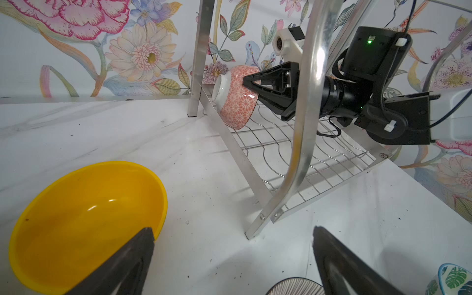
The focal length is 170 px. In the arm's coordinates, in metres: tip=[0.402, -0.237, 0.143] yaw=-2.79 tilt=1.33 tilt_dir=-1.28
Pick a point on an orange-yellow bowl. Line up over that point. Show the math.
Orange-yellow bowl: at (84, 224)
Going straight down, the gripper lands at: (199, 291)
Error right in the picture ≈ -0.131 m
Error up in the picture ≈ 0.044 m
Picture right, in the arm's axes = (cos(yaw), sin(yaw)) = (cos(-2.79), sin(-2.79)) = (-0.939, -0.344)
Picture up, in the arm's axes = (-sin(yaw), cos(yaw)) = (0.344, -0.939)
Move = error right · picture right + error up · picture up = -0.131 · (-0.939, -0.344) + 0.044 · (0.344, -0.939) = (0.138, 0.004) m
Target = tip + move = (0.402, -0.237) + (0.138, 0.004) = (0.540, -0.233) m
Distance to move = √(0.138² + 0.004²) = 0.138 m
Lined up already (within 0.02 m)? 0.138 ≥ 0.02, so no
